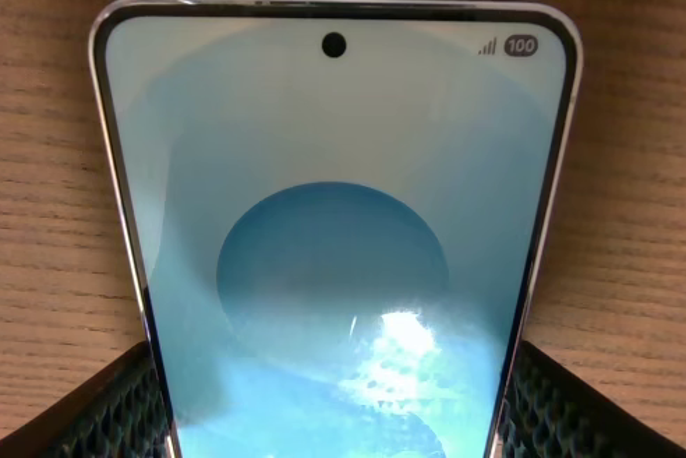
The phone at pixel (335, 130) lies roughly 52 millimetres from the fingertips.
